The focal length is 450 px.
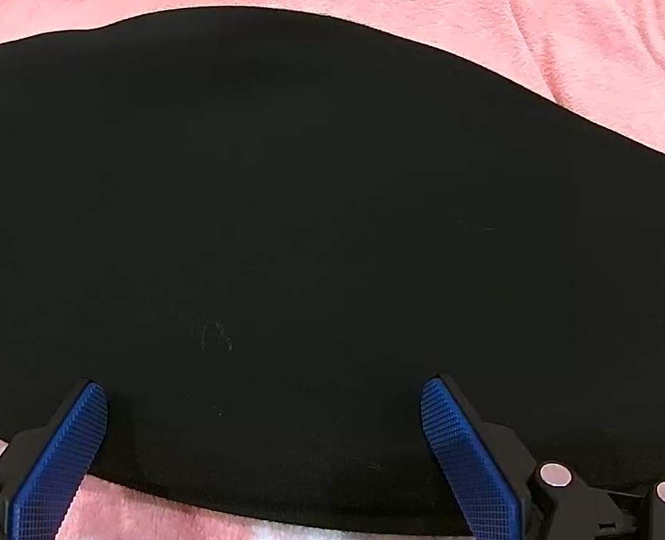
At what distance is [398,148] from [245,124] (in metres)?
0.059

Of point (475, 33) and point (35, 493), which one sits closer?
point (35, 493)

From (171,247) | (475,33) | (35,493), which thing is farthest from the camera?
(475,33)

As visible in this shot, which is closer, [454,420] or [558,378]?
[454,420]

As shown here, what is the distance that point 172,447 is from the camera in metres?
0.117

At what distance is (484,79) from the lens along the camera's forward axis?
194mm

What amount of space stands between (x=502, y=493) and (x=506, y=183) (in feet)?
0.398

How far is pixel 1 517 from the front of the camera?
5.7cm

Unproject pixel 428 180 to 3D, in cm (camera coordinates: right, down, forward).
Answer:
(3.6, -3.2, 16.2)

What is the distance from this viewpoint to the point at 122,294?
13.6 centimetres

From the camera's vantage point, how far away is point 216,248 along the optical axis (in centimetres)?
14.4

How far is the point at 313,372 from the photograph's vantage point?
0.130 meters

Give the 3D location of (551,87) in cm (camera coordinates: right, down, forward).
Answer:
(17.0, -13.4, 29.5)

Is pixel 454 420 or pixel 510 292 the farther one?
pixel 510 292

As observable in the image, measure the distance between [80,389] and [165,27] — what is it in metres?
0.167

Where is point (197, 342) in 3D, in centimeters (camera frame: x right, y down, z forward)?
(-4.0, 2.2, 13.1)

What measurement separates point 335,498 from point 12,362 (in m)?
0.113

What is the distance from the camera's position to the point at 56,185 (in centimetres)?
15.1

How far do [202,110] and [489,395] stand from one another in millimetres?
146

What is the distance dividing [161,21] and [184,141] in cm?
7.9

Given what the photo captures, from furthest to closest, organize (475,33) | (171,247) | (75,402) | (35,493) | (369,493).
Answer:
(475,33) > (171,247) > (369,493) > (75,402) > (35,493)

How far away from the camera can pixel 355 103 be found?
17.5 centimetres

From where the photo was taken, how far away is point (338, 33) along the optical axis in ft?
0.623
